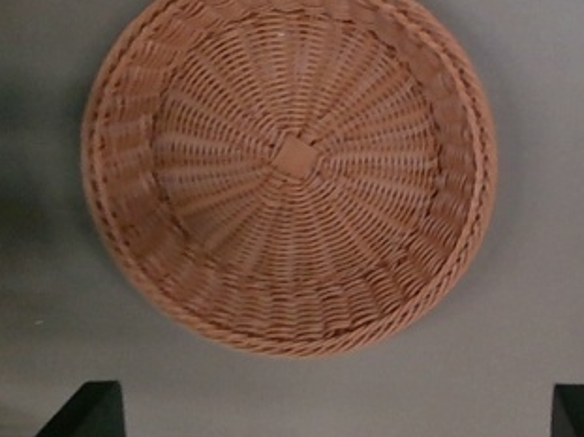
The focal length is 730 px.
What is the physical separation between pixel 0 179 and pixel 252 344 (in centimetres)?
23.7

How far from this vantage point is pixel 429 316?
60.3 centimetres

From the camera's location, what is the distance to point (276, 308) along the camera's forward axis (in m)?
0.587

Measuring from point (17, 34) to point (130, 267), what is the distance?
0.194 metres

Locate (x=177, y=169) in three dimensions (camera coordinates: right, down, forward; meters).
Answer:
(-0.085, -0.038, 0.573)

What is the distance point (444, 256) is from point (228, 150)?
18.1 centimetres

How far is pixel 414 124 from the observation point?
539mm

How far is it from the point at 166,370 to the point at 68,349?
0.270 ft

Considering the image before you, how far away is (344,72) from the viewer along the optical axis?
20.94 inches

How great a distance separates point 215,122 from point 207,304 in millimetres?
139

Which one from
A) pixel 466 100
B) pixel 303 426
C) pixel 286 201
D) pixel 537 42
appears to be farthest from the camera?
pixel 303 426

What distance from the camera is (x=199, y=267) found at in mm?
588

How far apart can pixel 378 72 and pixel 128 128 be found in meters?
0.186

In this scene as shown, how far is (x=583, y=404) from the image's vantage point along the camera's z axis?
0.131m

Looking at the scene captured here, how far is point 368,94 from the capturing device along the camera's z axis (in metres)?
0.535

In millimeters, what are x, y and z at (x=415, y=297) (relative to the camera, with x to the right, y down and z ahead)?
(93, 58, 539)

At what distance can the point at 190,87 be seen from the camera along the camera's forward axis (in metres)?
0.551

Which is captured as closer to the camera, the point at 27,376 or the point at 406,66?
the point at 406,66

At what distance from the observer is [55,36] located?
0.564 meters

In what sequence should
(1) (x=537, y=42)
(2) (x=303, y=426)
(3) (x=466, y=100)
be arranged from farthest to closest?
(2) (x=303, y=426) → (1) (x=537, y=42) → (3) (x=466, y=100)

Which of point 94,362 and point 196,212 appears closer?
point 196,212

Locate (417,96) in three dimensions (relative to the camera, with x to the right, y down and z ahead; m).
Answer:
(0.094, -0.091, 0.531)

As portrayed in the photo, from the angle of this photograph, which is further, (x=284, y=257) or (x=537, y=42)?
(x=284, y=257)
